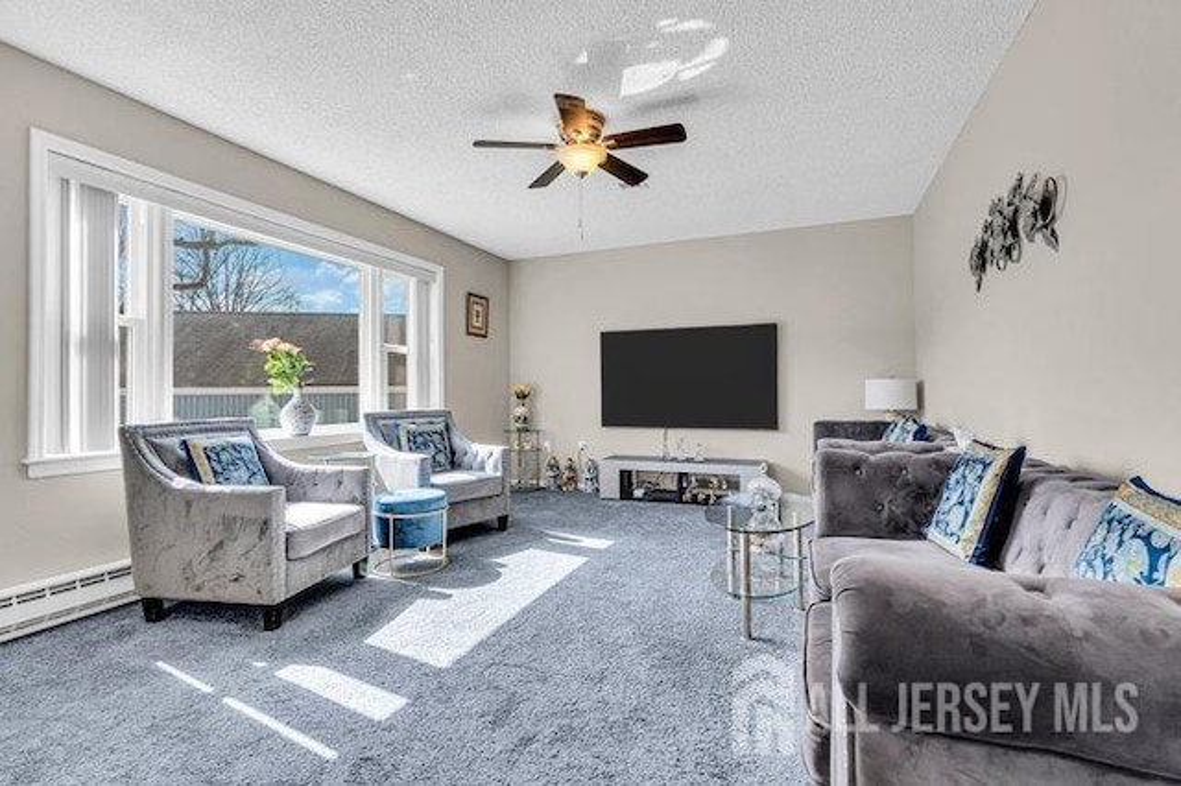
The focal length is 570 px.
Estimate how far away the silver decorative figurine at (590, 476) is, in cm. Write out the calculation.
Opposite edges: (590, 457), (590, 493)
Physical span ≈ 37.0 cm
Span in pixels = 493 - 457 = 36 px
Distance from the camera = focal length * physical span / span in pixels = 570 * 37.0 / 36 = 585.8 cm
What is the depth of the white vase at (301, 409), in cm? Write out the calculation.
Opposite edges: (298, 387), (298, 436)
Physical span ≈ 33.5 cm
Span in pixels = 436 - 387 = 49 px
Distance from the camera = focal length * physical span / span in pixels = 570 * 33.5 / 49 = 389.7 cm
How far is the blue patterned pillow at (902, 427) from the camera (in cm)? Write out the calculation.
Opposite edges: (883, 433), (928, 433)
Physical span ≈ 27.6 cm
Span in pixels = 928 - 883 = 45 px
Distance from the camera = focal length * physical span / span in pixels = 570 * 27.6 / 45 = 349.6 cm
